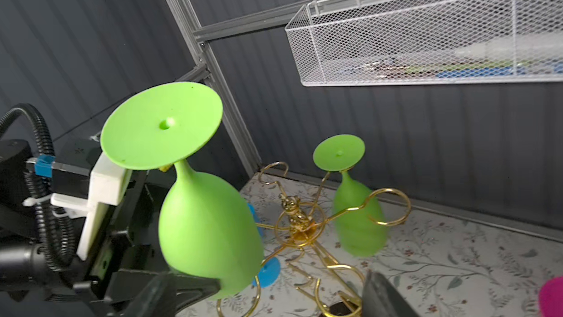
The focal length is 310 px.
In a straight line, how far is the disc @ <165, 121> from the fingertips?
5.1 in

